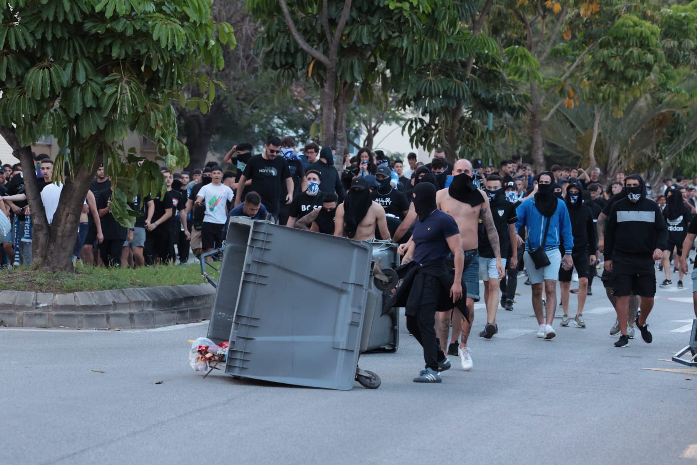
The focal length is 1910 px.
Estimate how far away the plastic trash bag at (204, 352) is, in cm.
1587.5
